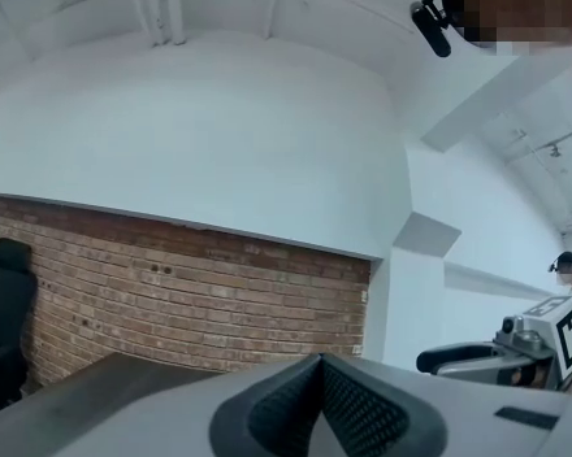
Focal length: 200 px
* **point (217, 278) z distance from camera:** 92.8 cm
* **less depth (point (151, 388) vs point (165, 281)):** point (151, 388)
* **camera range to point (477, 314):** 107.8 cm
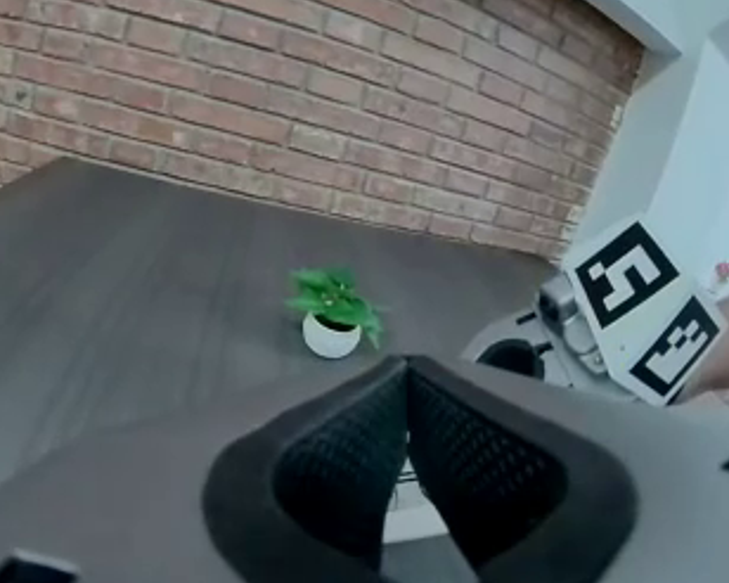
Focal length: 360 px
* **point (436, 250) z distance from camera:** 78.3 cm
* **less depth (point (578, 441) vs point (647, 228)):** point (578, 441)
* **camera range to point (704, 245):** 84.9 cm
